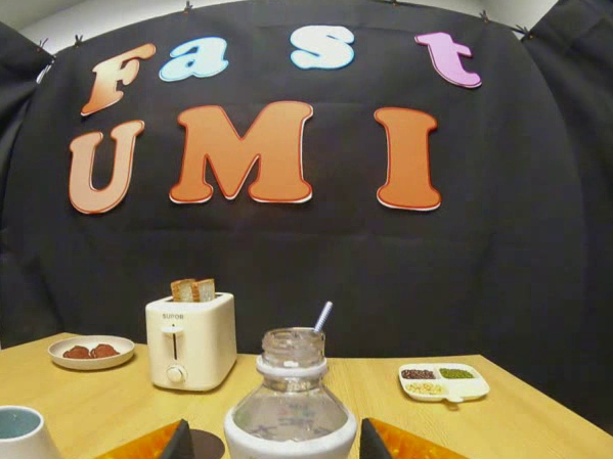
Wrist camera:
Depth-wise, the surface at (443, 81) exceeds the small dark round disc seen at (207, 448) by 51 centimeters.
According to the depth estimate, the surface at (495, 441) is 27 centimeters from the camera.
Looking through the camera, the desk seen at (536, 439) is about 25 centimeters away.
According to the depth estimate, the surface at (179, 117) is 78 centimeters from the camera.
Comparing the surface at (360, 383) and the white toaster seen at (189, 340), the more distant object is the surface at (360, 383).
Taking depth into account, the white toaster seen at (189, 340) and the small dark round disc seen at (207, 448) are 18 centimeters apart.
